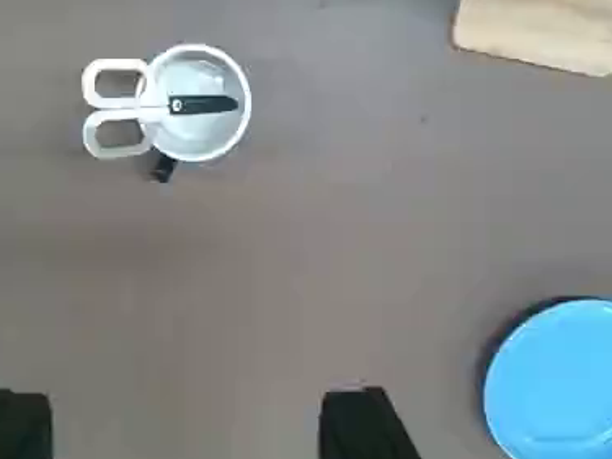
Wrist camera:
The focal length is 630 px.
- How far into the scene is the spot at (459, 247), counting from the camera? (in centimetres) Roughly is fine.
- roughly 66 centimetres
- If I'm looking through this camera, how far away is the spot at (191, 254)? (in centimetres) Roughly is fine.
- roughly 63 centimetres
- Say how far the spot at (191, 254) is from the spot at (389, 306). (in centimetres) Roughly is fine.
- roughly 21 centimetres
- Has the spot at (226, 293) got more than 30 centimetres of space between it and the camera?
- yep
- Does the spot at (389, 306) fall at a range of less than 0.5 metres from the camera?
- nope
